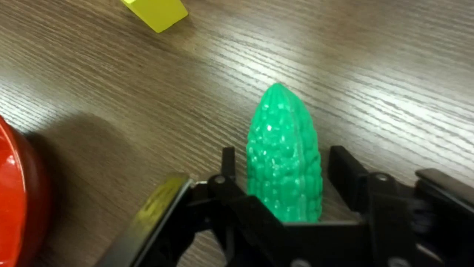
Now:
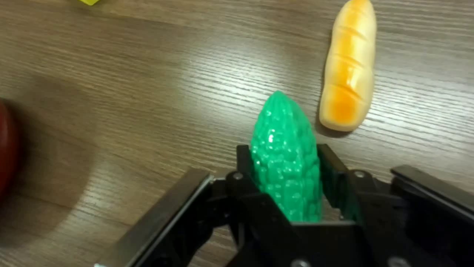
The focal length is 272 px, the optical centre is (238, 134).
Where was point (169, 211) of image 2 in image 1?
on the gripper
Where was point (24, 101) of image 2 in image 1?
[61, 139]
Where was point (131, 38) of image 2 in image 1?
[206, 88]
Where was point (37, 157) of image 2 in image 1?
[70, 217]
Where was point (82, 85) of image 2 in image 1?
[135, 137]
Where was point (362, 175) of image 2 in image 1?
on the gripper
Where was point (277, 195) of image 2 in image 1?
moved
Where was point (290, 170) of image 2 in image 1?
moved
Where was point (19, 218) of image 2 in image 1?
out of view
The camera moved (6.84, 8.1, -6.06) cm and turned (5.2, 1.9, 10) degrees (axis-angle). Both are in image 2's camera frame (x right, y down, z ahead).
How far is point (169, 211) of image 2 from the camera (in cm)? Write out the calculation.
Same point in image 1: it moves with the camera, so can't triangulate
Estimated depth: about 10.0 cm
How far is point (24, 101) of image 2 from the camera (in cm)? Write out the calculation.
Same point in image 1: (61, 139)
Lens distortion: small
With the camera's turn undone = (61, 139) rotated by (-5.2, -1.9, -10) degrees = (52, 197)
Disparity in y = 197 - 101 = 96 px
Pixels from centre = 197 - 134 = 63 px
Depth = (focal length * move down - pixels from centre * move ahead) / disparity = (272 * 8.1 - 63 * (-6.06)) / 96 = (2203.2 - (-381.78)) / 96 = 2584.98 / 96 = 26.9 cm
